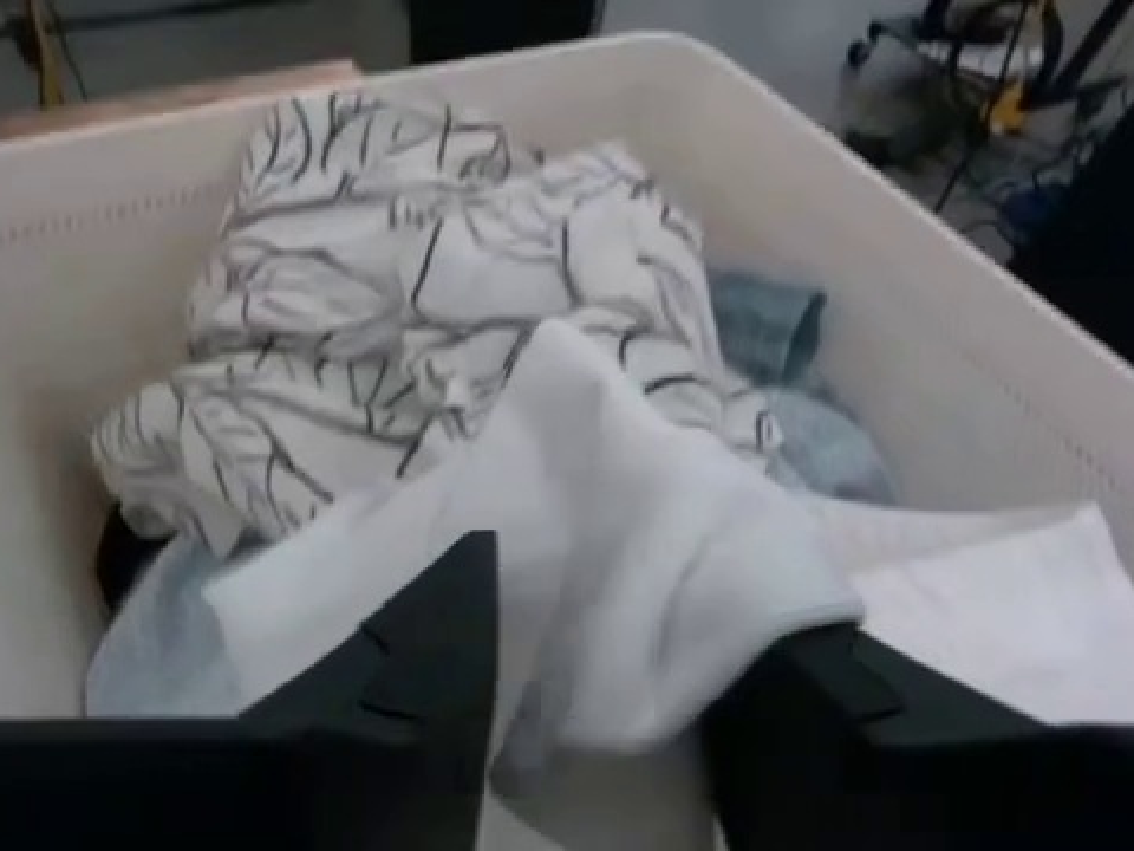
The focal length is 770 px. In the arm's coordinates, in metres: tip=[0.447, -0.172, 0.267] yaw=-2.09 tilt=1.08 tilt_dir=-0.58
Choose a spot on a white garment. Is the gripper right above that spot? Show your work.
White garment: at (622, 568)
Going straight down, the gripper lands at: (588, 561)
Offset right in the image ≈ 0.003 m
Offset up in the image ≈ -0.007 m
Image right, in the arm's axes = (cos(yaw), sin(yaw)) = (cos(-2.09), sin(-2.09)) = (-0.496, -0.868)
Image up, in the arm's axes = (-sin(yaw), cos(yaw)) = (0.868, -0.496)
Move = offset right * image right + offset up * image up = 0.003 * (-0.496, -0.868) + (-0.007) * (0.868, -0.496) = (-0.008, 0.001) m
Goal = tip + move = (0.447, -0.172) + (-0.008, 0.001) = (0.439, -0.171) m
Length of the move = sqrt((-0.008)^2 + 0.001^2) = 0.008 m
Lined up (within 0.02 m)? 0.008 < 0.02, so yes
